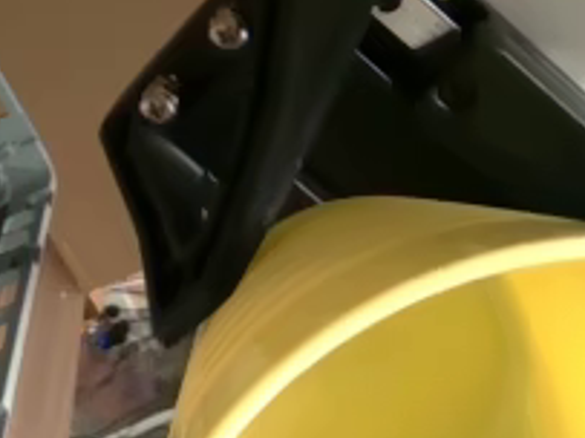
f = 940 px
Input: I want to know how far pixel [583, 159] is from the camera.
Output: From the viewpoint of this photo, pixel [583, 159] is 18.3 centimetres away.
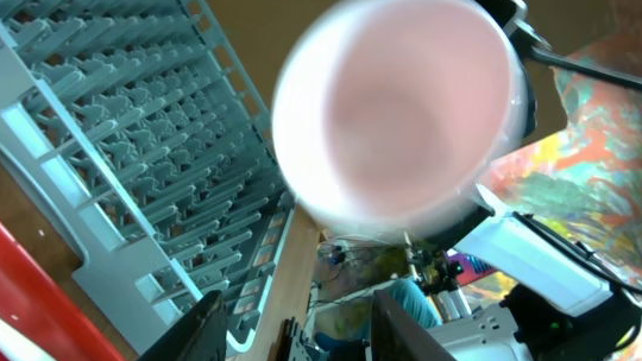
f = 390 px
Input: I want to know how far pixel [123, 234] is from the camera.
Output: From the viewpoint of this photo, pixel [123, 234] is 34.9 centimetres away.
